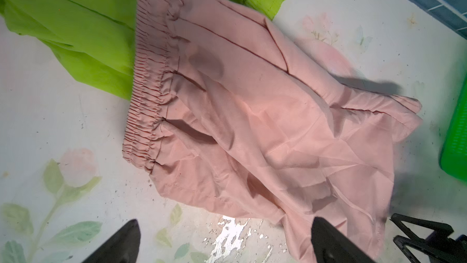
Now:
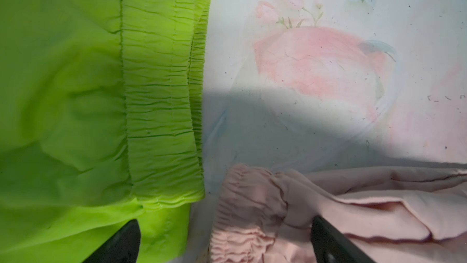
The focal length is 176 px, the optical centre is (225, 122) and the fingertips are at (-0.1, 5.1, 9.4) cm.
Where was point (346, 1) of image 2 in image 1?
[352, 39]
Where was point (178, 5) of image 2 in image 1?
out of view
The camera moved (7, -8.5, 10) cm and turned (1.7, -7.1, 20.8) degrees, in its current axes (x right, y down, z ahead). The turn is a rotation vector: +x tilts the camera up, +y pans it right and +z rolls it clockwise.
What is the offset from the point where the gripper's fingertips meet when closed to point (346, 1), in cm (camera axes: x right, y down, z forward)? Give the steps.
Same point in image 1: (352, 39)
Lens distortion: small
With the camera's turn undone = (352, 39) rotated by (-1.7, 7.1, -20.8) degrees = (344, -8)
Shift in y = -8 − 1 = -9 px, too small to triangulate
Depth ≈ 21.3 cm
Right of the camera ≈ 14.7 cm
Down from the camera ≈ -13.8 cm
Offset = (right, down, depth) − fingertips = (14.7, -13.8, 21.3) − (-0.1, 5.1, 9.4) = (14.8, -18.9, 11.9) cm
Would closing now pinch that exact spot? no
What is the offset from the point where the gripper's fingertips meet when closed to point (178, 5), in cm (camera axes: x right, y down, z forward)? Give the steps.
Same point in image 1: out of view, so can't triangulate
Depth ≈ 12.3 cm
Right of the camera ≈ -3.3 cm
Down from the camera ≈ -7.7 cm
Offset = (right, down, depth) − fingertips = (-3.3, -7.7, 12.3) − (-0.1, 5.1, 9.4) = (-3.2, -12.8, 2.9) cm
Would closing now pinch that exact spot? no
